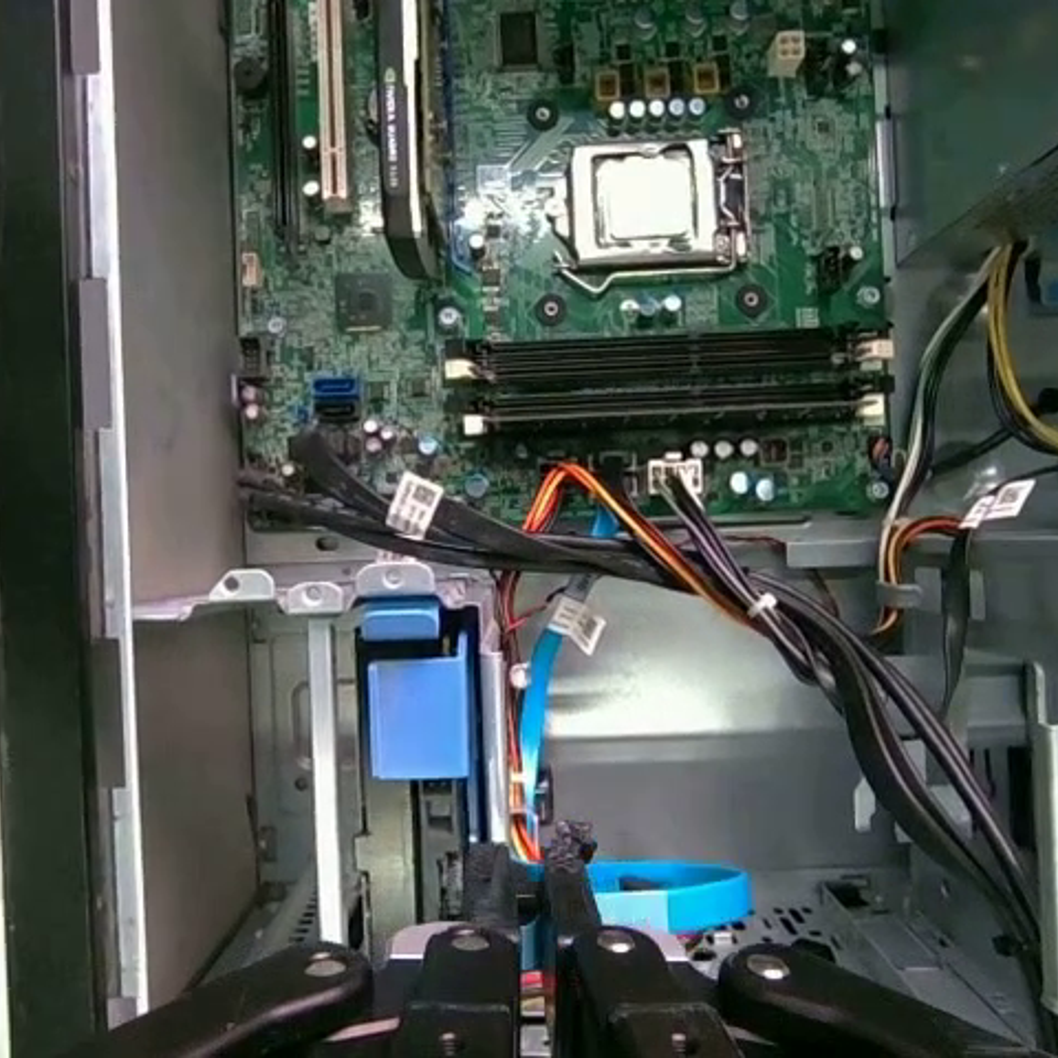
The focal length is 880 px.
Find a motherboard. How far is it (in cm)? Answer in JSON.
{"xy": [549, 230], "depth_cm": 33.0}
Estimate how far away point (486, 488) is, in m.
0.323
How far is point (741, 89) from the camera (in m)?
0.326
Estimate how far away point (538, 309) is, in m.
0.328
